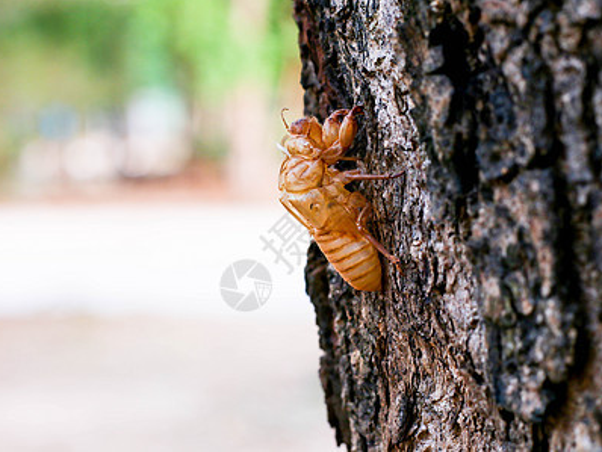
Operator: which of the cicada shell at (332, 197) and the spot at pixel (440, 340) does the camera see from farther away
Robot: The cicada shell at (332, 197)
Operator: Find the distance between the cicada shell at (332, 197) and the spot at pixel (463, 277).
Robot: 4.0 cm
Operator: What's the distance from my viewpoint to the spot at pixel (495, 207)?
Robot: 14.5 cm
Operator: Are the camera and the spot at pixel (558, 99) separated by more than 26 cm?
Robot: No
